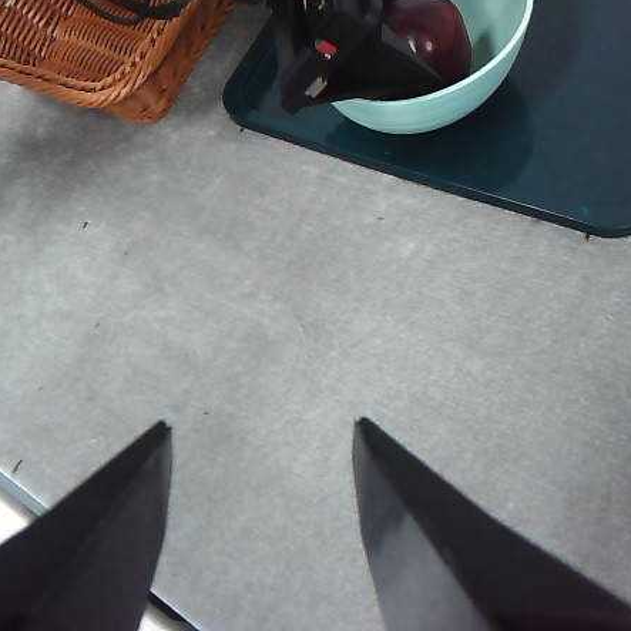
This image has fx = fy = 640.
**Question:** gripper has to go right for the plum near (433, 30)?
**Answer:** Yep

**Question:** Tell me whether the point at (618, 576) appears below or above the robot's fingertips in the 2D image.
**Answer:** Below

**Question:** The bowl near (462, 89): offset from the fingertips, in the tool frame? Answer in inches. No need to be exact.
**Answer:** 4 inches to the right, 2 inches up and 9 inches forward

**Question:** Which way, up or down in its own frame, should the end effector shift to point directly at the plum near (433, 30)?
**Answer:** Up

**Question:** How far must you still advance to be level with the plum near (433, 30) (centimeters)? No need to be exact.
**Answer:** 24 centimeters

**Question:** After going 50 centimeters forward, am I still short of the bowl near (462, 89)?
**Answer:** Nope

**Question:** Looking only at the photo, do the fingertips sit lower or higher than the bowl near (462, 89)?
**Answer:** Lower

